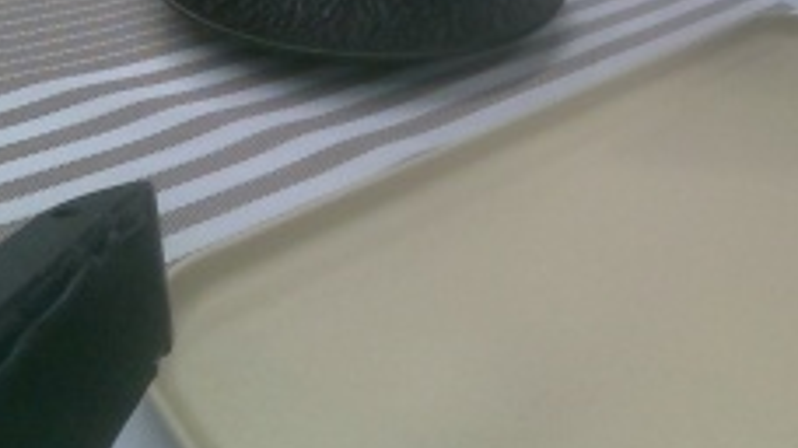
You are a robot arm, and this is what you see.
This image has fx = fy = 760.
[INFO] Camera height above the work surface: 16.8 cm.
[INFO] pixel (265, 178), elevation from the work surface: 0.0 cm.
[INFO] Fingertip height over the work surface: 9.7 cm.
